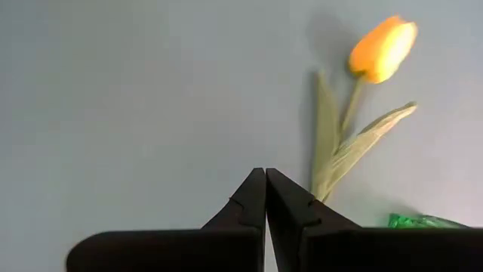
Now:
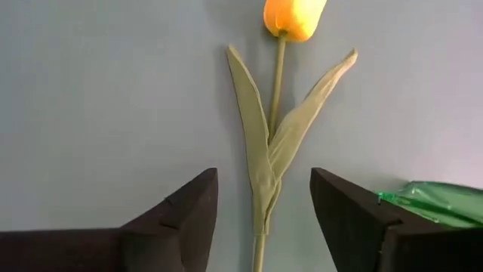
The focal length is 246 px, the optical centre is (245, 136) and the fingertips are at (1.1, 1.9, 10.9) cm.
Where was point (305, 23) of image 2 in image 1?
[381, 74]
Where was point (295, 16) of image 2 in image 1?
[375, 68]
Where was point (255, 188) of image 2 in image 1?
[314, 185]
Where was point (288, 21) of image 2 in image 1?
[368, 70]
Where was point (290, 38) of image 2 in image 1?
[366, 79]
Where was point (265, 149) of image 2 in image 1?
[329, 158]
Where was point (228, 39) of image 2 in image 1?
[317, 64]
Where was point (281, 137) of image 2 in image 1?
[343, 154]
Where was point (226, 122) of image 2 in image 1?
[303, 129]
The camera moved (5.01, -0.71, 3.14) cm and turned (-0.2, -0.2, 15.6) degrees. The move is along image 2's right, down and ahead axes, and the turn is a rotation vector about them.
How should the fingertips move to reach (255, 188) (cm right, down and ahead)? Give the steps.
Match in image 1: (314, 185)
Lens distortion: small
With the camera's turn undone = (314, 185) rotated by (0.2, 0.2, -15.6) degrees = (325, 164)
Shift in x = 325 - 255 = 70 px
Pixels from centre = 325 - 245 = 80 px
Depth = (focal length · move right - pixels from centre · move ahead) / shift = (246 · 5.01 - 80 · 3.14) / 70 = (1232.46 - 251.2) / 70 = 981.26 / 70 = 14.0 cm
Right of the camera = (x - centre x) · depth / focal length = (255 - 245) · 14.0 / 246 = 0.6 cm
Down from the camera = (y - centre y) · depth / focal length = (188 - 136) · 14.0 / 246 = 3.0 cm
From the fingertips = (right, down, depth) - fingertips = (0.6, 3.0, 14.0) - (1.1, 1.9, 10.9) = (-0.5, 1.1, 3.1) cm
Between the fingers? no
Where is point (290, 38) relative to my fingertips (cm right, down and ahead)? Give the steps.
Match in image 1: (366, 79)
Lens distortion: small
With the camera's turn undone = (366, 79) rotated by (0.2, 0.2, -15.6) degrees = (347, 47)
Shift in x = 347 - 290 = 57 px
Pixels from centre = 347 - 245 = 102 px
Depth = (focal length · move right - pixels from centre · move ahead) / shift = (246 · 5.01 - 102 · 3.14) / 57 = (1232.46 - 320.28) / 57 = 912.18 / 57 = 16.0 cm
Right of the camera = (x - centre x) · depth / focal length = (290 - 245) · 16.0 / 246 = 2.9 cm
Down from the camera = (y - centre y) · depth / focal length = (38 - 136) · 16.0 / 246 = -6.4 cm
From the fingertips = (right, down, depth) - fingertips = (2.9, -6.4, 16.0) - (1.1, 1.9, 10.9) = (1.8, -8.3, 5.1) cm
Between the fingers? no
